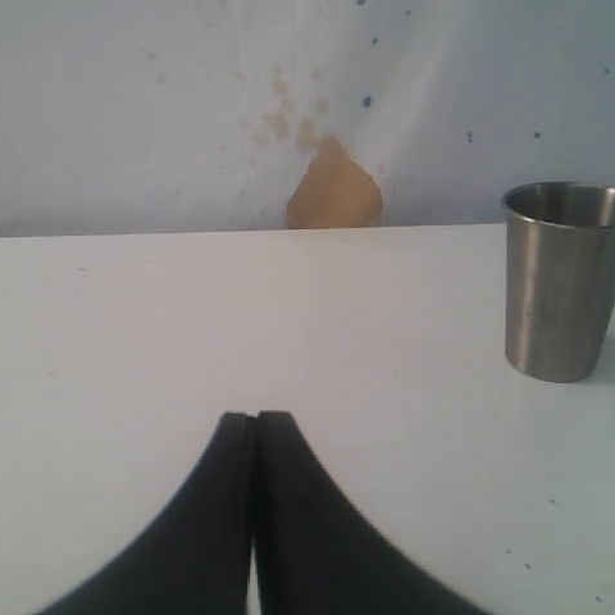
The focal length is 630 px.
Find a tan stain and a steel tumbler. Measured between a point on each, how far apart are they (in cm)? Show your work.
Tan stain: at (333, 194), depth ~ 78.6 cm
Steel tumbler: at (570, 281), depth ~ 39.7 cm
Offset across the image ~ 14.2 cm
Depth offset = 78.6 - 39.7 = 38.9 cm
Straight-line distance = sqrt(offset across the image**2 + depth offset**2) = sqrt(14.2**2 + 38.9**2) = 41.4 cm
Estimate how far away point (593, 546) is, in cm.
31.7
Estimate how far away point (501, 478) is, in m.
0.364
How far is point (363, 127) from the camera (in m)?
0.747
